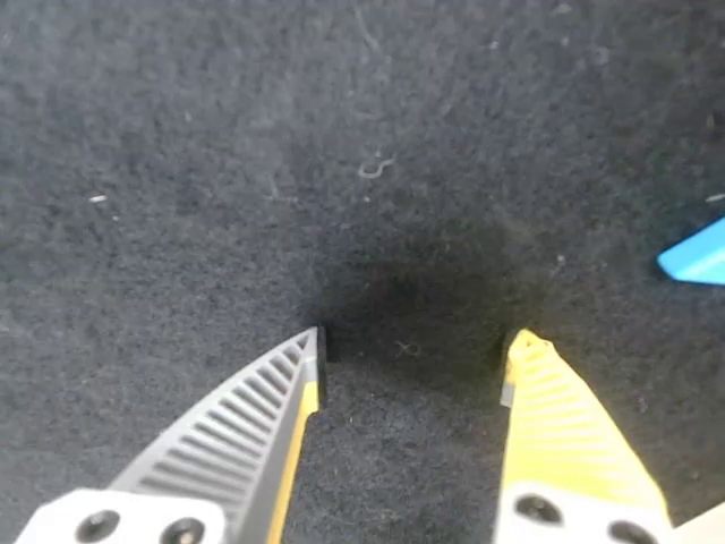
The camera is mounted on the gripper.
How far does the blue triangle near (698, 255) lie from the point of view of this shot, in m? Answer: The blue triangle near (698, 255) sits about 0.091 m away.
How much distance separates the camera from the spot at (408, 52), in m? Answer: That's 0.080 m.
Between the spot at (384, 286) and the spot at (41, 31), which is at greater depth? Answer: That's the spot at (384, 286).
